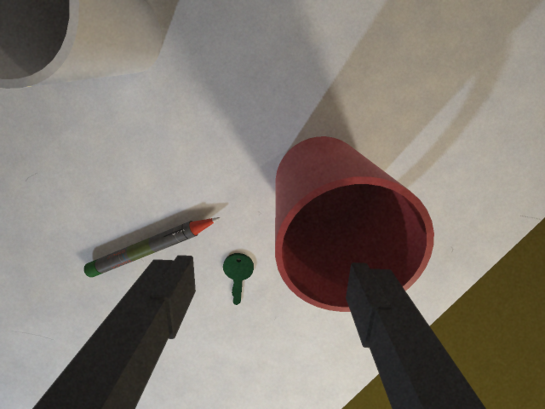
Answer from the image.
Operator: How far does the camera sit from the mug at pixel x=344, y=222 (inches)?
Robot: 7.9 inches.
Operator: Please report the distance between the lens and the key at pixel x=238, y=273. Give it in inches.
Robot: 9.4 inches.
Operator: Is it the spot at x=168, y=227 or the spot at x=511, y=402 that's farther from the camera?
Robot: The spot at x=511, y=402.
